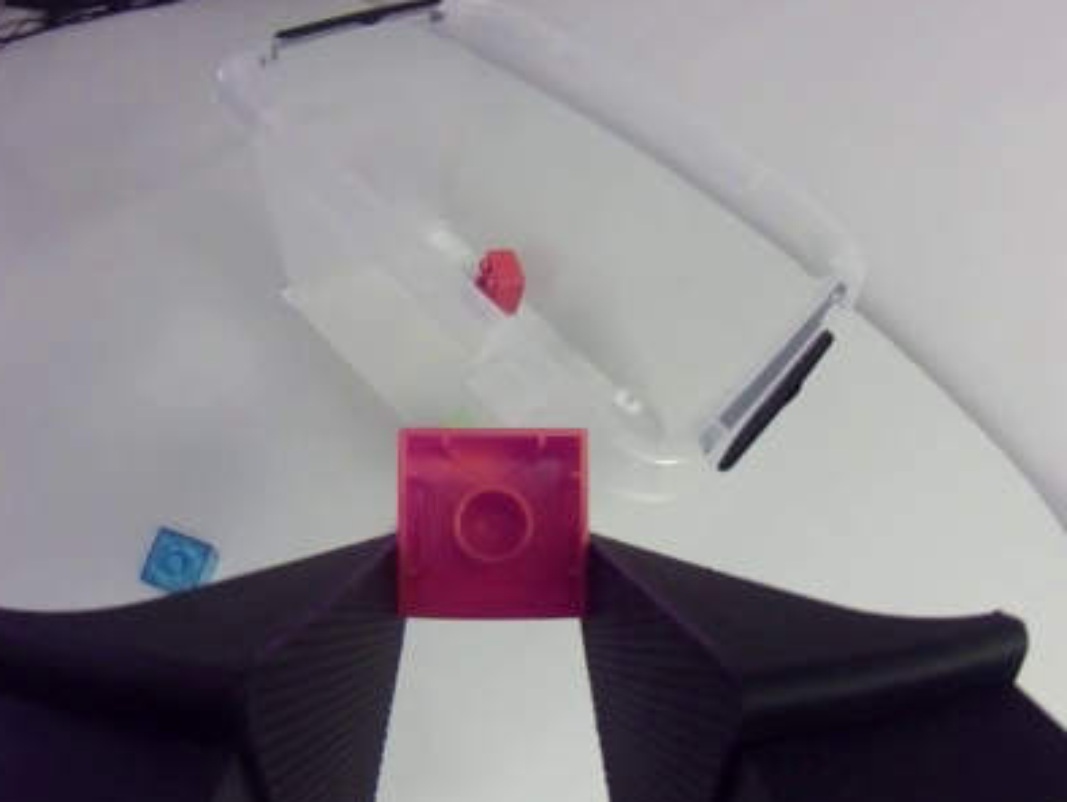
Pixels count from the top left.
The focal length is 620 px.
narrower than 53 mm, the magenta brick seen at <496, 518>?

Yes.

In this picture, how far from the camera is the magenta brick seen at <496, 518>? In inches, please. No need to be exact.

Roughly 4 in.

